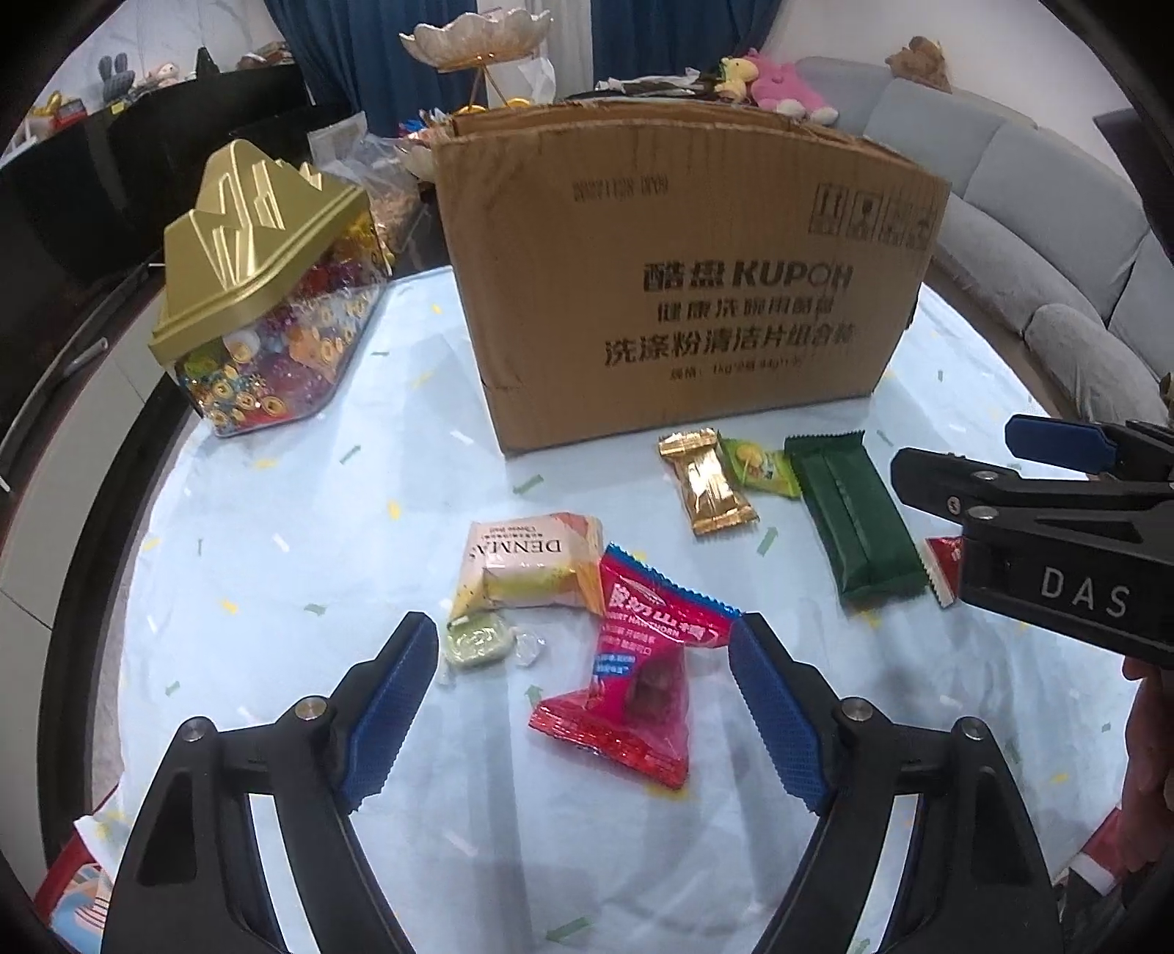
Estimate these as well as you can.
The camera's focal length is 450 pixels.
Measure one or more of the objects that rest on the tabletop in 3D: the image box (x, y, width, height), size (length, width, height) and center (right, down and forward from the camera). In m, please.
1. red snack packet: [529, 545, 210, 243]; [0.063, 0.055, 0.034]; [0.019, 0.066, 0.139] m
2. green wrapped candy: [723, 438, 78, 61]; [0.037, 0.026, 0.017]; [0.083, -0.004, 0.201] m

